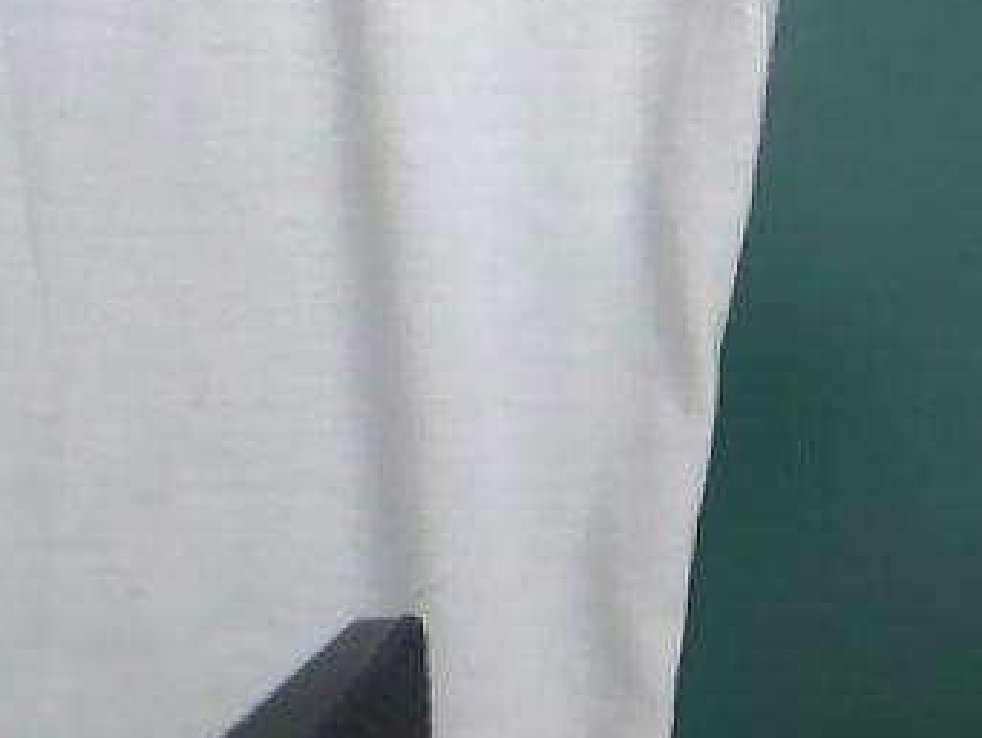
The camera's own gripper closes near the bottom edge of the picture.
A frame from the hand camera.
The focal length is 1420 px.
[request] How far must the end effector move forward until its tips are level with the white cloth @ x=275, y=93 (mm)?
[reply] Approximately 150 mm
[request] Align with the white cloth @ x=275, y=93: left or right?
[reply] Left
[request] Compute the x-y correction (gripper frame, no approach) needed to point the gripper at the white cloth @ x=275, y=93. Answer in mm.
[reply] 78 mm left, 26 mm up
